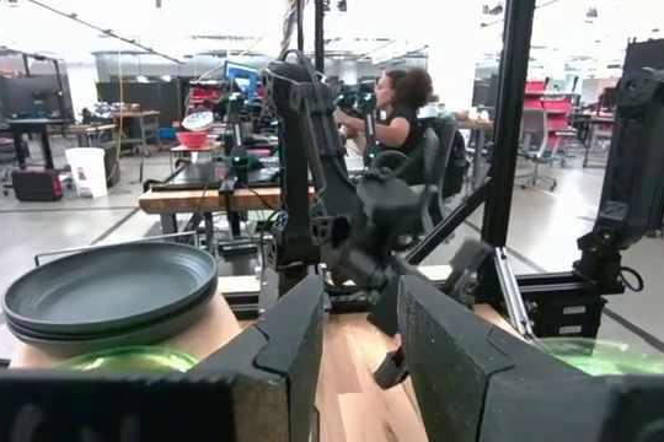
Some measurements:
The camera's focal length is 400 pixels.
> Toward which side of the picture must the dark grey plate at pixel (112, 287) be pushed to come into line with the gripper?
right
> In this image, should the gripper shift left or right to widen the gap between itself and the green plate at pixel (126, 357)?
right
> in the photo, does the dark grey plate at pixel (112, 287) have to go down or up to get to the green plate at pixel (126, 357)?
down
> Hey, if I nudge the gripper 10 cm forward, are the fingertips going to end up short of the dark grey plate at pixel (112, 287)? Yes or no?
yes
